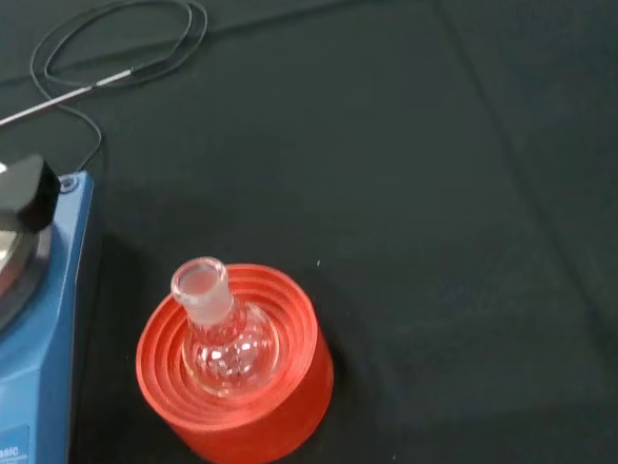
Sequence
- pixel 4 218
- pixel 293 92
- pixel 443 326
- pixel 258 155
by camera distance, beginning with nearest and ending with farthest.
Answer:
pixel 4 218
pixel 443 326
pixel 258 155
pixel 293 92

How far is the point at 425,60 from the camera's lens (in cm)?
51.2

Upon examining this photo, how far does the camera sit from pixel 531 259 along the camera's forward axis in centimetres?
37.8

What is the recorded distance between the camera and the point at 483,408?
1.073ft

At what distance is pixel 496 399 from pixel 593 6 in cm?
35.0

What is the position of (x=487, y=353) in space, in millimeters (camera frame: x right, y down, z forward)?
(95, 65, 345)

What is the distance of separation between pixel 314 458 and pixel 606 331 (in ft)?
0.545

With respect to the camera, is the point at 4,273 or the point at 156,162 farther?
the point at 156,162

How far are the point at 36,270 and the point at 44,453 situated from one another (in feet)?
0.327

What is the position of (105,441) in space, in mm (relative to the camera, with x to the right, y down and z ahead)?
(-111, 114, 355)

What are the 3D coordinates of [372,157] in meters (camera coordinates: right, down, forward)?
(0.045, -0.053, 0.455)

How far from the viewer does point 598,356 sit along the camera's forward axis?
13.12 inches

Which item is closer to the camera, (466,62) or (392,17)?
(466,62)

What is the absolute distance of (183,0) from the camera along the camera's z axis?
643 millimetres

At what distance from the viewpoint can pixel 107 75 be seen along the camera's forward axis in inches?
22.94

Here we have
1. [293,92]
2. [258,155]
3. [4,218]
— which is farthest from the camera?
[293,92]

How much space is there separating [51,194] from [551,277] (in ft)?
0.906

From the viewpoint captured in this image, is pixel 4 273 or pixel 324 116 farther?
pixel 324 116

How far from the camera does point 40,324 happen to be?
1.131 ft

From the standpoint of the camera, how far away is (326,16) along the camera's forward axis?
57.8 centimetres

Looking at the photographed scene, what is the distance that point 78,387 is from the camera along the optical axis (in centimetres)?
36.5

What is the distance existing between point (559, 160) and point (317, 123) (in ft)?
0.571

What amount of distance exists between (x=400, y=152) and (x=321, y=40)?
160mm
